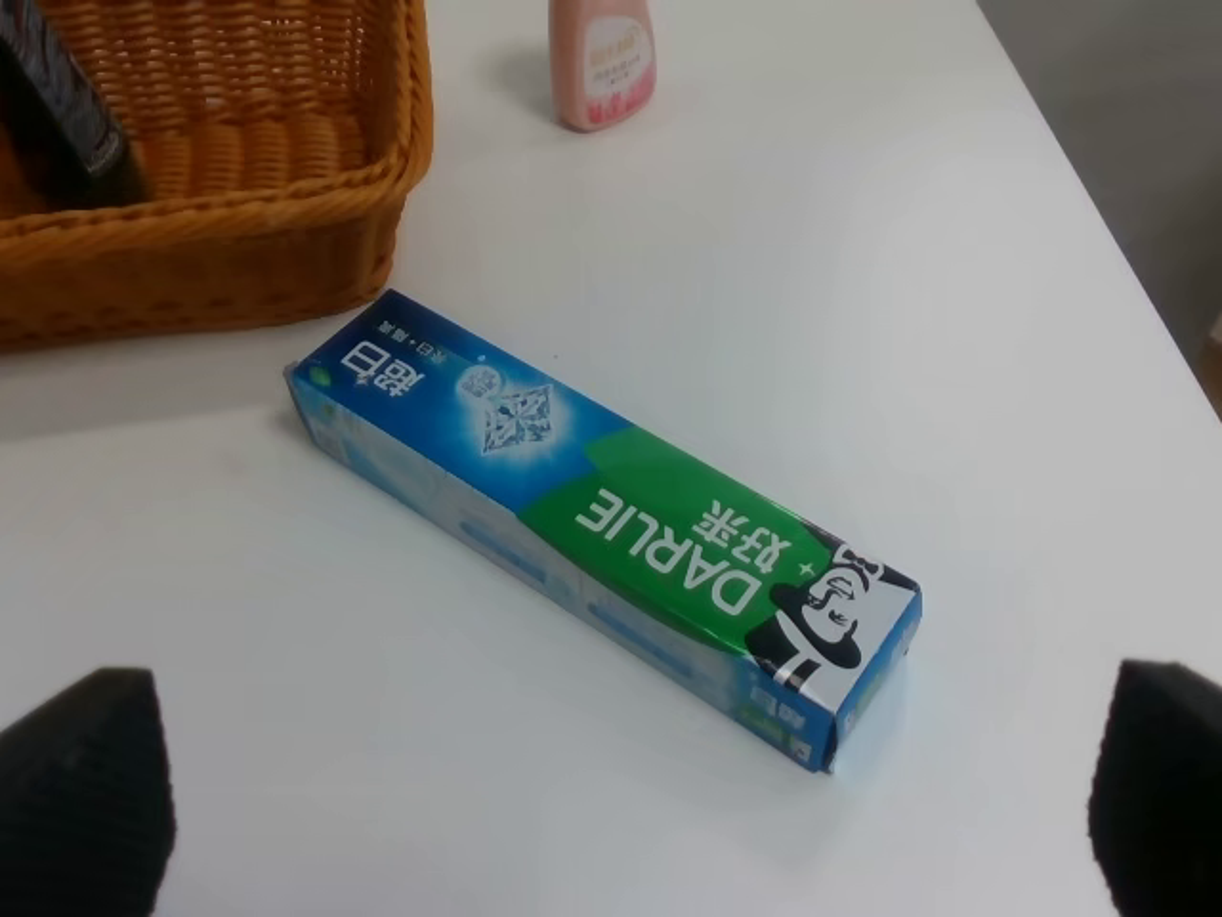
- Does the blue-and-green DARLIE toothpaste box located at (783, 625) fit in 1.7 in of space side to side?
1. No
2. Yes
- 1.
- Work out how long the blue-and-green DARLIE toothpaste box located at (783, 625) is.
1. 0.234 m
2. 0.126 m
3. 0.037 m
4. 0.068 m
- 1.
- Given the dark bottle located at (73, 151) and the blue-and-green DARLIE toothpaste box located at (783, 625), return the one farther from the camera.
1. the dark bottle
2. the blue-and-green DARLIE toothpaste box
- 1.
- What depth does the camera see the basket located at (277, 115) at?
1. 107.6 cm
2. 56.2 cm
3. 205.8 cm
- 2.
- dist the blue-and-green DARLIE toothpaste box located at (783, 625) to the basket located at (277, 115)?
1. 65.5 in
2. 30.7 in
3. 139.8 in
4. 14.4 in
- 4.
